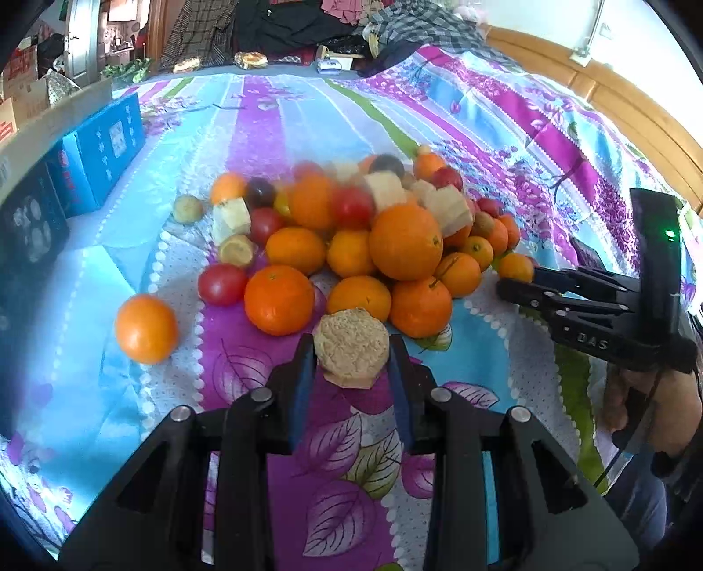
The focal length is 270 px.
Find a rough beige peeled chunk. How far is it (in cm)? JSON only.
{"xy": [351, 351], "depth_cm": 10.4}
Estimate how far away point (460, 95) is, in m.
0.559
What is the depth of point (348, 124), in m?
0.401
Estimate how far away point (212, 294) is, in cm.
14.1
